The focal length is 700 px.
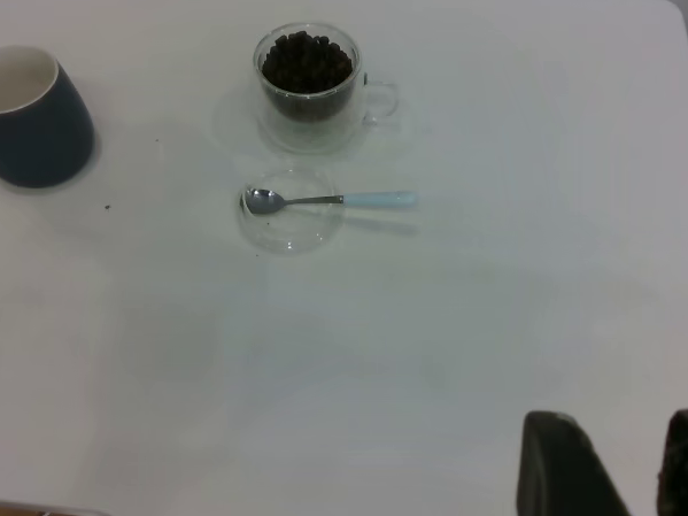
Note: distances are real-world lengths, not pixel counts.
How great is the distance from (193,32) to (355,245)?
0.287 metres

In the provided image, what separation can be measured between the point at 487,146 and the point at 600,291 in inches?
6.29

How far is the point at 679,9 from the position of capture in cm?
70.7

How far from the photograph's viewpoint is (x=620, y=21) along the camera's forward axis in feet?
2.285

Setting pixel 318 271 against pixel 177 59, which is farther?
pixel 177 59

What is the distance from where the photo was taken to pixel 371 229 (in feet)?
1.852

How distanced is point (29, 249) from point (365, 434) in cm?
29.9

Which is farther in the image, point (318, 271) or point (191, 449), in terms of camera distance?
point (318, 271)

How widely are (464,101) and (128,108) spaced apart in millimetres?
302

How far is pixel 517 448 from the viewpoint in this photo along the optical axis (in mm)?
472

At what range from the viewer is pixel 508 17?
698 mm

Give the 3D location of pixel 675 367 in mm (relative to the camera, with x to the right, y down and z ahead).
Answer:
(237, 78, 504)

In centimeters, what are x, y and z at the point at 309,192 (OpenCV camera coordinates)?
(-2.9, -5.5, 58.3)

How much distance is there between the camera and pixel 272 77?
568mm

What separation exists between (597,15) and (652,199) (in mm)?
225

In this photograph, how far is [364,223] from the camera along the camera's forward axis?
567 millimetres

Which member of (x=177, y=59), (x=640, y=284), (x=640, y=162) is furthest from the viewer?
(x=177, y=59)

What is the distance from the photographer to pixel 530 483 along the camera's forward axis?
11.2 cm

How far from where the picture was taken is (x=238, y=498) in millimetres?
452

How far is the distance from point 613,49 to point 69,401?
0.569 meters

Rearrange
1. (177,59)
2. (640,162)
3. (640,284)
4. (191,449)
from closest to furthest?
(191,449)
(640,284)
(640,162)
(177,59)

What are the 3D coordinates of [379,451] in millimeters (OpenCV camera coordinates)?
(24, 130, 470)
